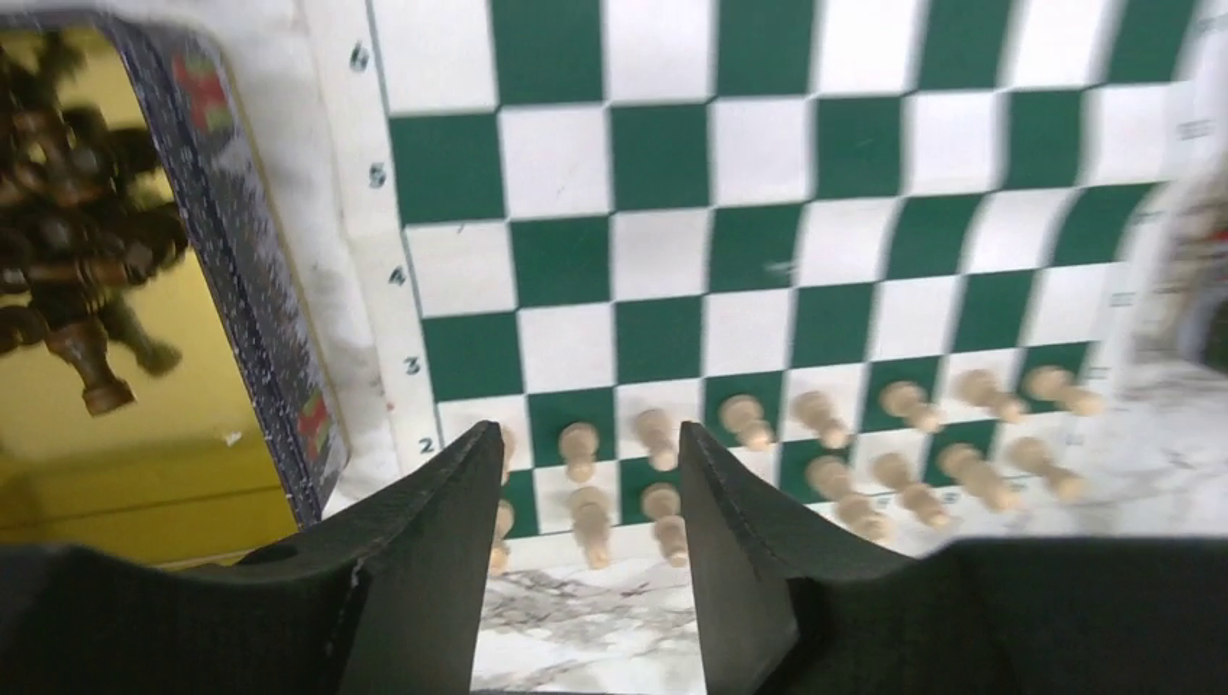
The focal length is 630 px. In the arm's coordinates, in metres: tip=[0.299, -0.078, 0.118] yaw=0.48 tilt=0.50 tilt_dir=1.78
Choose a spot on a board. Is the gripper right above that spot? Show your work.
Board: at (701, 201)
Spot straight below the gripper: (560, 303)
Error right in the image ≈ 0.053 m
Error up in the image ≈ 0.038 m
Image right, in the arm's axes = (cos(yaw), sin(yaw)) = (cos(0.48), sin(0.48)) = (0.887, 0.462)
Image up, in the arm's axes = (-sin(yaw), cos(yaw)) = (-0.462, 0.887)
Move = error right * image right + error up * image up = 0.053 * (0.887, 0.462) + 0.038 * (-0.462, 0.887) = (0.029, 0.058) m
Goal = tip + move = (0.299, -0.078) + (0.029, 0.058) = (0.328, -0.020) m
Length of the move = sqrt(0.029^2 + 0.058^2) = 0.065 m
Lined up (within 0.02 m)? 0.065 >= 0.02, so no
